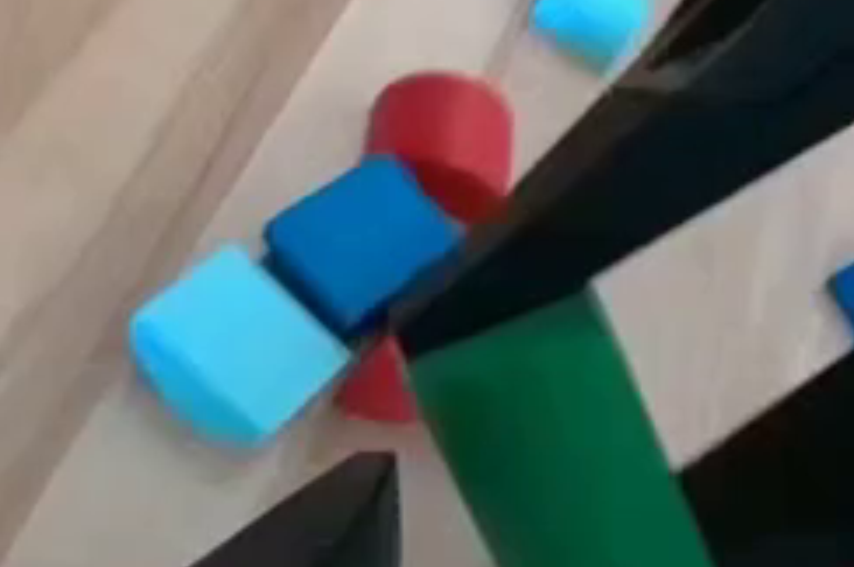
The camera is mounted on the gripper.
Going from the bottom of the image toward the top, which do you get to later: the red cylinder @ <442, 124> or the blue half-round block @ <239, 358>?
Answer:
The red cylinder.
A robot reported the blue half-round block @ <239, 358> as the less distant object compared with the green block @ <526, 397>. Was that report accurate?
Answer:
No.
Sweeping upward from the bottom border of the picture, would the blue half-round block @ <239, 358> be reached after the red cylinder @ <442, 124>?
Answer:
No.
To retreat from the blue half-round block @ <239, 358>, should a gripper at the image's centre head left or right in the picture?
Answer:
Right.
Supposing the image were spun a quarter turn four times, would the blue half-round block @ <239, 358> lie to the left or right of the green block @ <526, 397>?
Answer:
Left.
